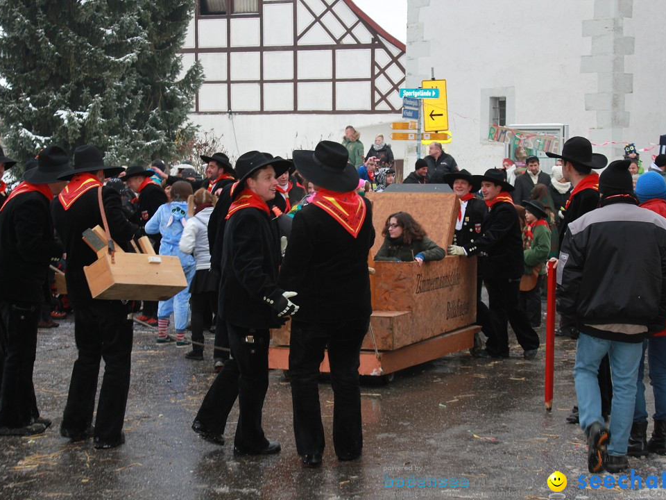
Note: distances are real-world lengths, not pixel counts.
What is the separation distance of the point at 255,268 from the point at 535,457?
219cm

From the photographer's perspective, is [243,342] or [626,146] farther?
[626,146]

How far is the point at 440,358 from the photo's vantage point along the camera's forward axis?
9687mm

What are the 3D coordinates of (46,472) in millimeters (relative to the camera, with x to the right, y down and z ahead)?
(-1788, 1386, 5919)

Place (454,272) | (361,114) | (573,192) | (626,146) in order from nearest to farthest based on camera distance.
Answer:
(573,192) < (454,272) < (626,146) < (361,114)

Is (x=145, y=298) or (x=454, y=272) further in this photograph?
(x=454, y=272)

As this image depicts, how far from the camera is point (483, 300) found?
14.3m

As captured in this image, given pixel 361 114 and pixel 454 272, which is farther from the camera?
pixel 361 114

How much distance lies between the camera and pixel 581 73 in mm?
19981

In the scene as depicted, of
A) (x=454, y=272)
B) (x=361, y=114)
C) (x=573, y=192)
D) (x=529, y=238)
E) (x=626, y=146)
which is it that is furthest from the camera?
(x=361, y=114)

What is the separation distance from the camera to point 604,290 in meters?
5.75

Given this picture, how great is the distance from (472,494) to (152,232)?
6549mm

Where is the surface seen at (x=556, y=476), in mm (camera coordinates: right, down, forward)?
(1329, 1341, 5636)

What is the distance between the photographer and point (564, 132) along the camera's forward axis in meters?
20.2

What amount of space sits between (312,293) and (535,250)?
222 inches

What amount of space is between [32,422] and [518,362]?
477 centimetres

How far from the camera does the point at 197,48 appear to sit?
33.1 meters

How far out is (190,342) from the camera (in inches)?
411

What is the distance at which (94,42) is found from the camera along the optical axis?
73.4 ft

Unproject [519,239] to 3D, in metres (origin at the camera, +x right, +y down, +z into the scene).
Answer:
(1.91, -0.11, 9.69)

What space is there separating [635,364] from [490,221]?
3904 millimetres

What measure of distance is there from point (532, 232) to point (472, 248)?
2077 mm

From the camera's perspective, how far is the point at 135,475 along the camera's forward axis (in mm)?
5849
